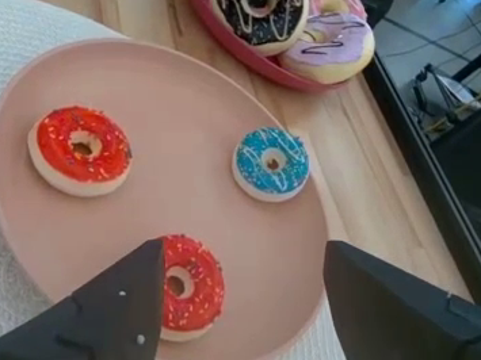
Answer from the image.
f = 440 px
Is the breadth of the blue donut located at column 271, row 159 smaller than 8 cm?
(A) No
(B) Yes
(B) Yes

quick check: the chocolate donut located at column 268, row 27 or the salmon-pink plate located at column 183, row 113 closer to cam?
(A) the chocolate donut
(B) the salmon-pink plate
(B) the salmon-pink plate

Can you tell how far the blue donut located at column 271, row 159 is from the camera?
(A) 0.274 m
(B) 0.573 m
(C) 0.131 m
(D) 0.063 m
(A) 0.274 m

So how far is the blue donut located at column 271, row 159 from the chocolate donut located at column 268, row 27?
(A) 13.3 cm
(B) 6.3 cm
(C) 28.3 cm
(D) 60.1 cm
(A) 13.3 cm

